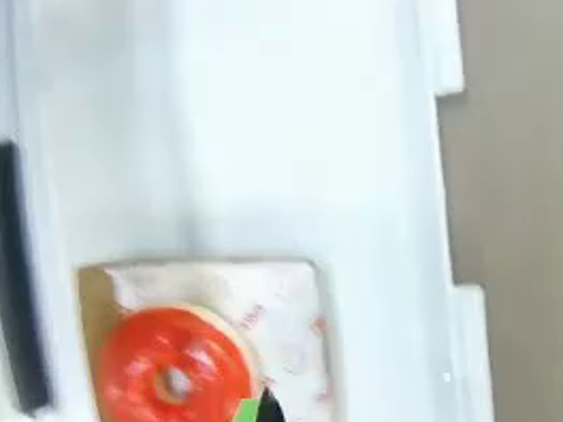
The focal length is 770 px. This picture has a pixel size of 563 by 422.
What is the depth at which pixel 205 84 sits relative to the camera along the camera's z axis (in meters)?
0.396

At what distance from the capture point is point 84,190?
41.3 centimetres

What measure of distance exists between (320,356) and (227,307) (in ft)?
0.180

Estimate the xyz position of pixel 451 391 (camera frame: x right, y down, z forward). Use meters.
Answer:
(0.089, 0.097, 0.400)

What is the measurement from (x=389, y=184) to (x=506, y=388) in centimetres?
13.0

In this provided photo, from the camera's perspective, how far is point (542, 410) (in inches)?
15.75

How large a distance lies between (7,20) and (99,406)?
0.712 feet

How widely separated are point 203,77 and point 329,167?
8.0cm

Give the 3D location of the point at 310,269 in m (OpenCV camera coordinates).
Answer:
(0.014, 0.030, 0.391)

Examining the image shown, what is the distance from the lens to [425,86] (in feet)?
1.256

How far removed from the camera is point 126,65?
40.2cm

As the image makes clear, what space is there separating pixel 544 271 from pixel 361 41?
15.4 centimetres

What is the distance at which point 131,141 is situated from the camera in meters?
0.406

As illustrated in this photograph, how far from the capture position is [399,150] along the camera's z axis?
38.9cm

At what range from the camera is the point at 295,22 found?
0.385 m

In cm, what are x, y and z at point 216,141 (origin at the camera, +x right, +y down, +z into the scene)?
(-3.4, -3.5, 39.9)

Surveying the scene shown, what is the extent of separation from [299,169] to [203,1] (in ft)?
0.330

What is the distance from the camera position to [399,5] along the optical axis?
0.379 metres
